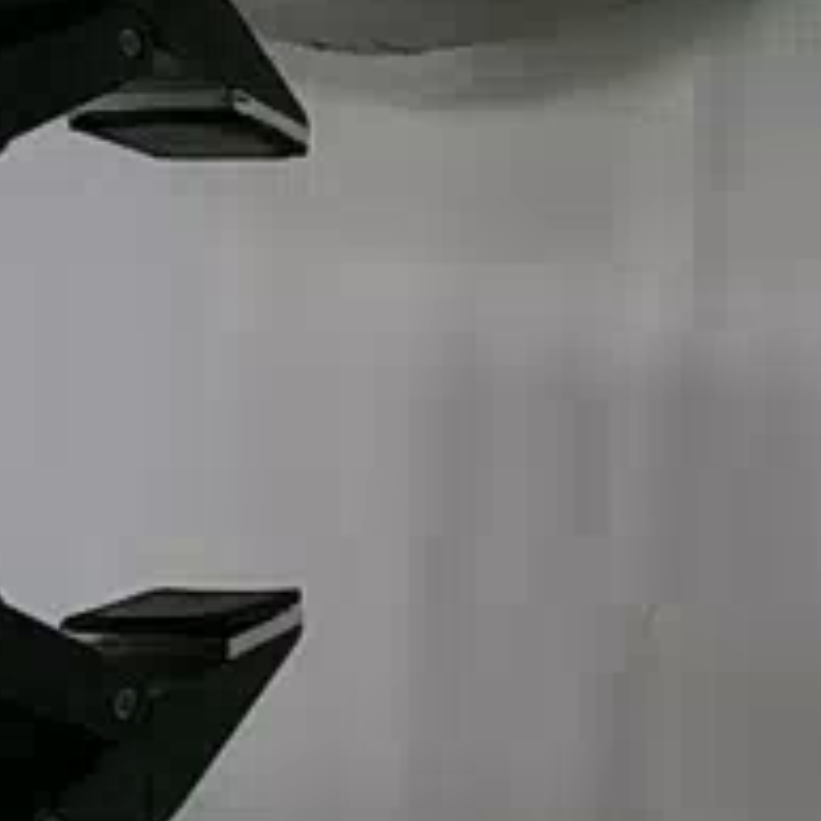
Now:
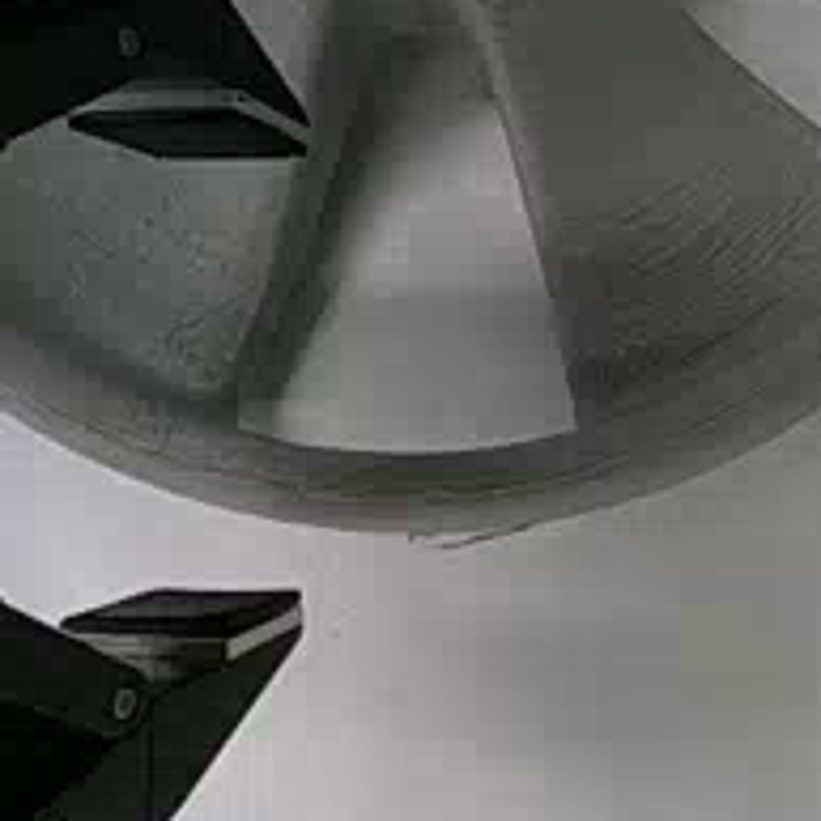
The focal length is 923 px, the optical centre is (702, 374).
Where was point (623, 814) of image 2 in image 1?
[471, 317]
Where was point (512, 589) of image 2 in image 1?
[392, 137]
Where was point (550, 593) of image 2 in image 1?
[423, 143]
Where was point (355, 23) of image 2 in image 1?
out of view
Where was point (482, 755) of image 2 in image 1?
[359, 264]
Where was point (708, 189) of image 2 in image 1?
out of view
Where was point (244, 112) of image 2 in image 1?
on the gripper
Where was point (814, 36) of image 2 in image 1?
out of view
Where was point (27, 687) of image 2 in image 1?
on the gripper
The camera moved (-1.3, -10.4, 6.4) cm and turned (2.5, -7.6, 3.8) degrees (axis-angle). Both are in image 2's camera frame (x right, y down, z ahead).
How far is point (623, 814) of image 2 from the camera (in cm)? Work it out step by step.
Match in image 1: (471, 317)
Lens distortion: small
Without the rotation = (471, 317) rotated by (-2.5, 7.6, -3.8) degrees = (596, 369)
Parallax in y = 369 - 814 = -445 px
Pixels from centre = 369 - 374 = -5 px
Depth = (focal length * move down - pixels from centre * move ahead) / parallax = (923 * (-10.4) - (-5) * 6.4) / (-445) = (-9599.2 - (-32)) / (-445) = -9567.2 / (-445) = 21.5 cm
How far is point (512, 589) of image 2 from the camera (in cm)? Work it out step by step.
Match in image 1: (392, 137)
Lens distortion: small
Without the rotation = (392, 137) rotated by (-2.5, 7.6, -3.8) degrees = (513, 203)
Parallax in y = 203 - 589 = -386 px
Pixels from centre = 203 - 374 = -171 px
Depth = (focal length * move down - pixels from centre * move ahead) / parallax = (923 * (-10.4) - (-171) * 6.4) / (-386) = (-9599.2 - (-1094.4)) / (-386) = -8504.8 / (-386) = 22.0 cm
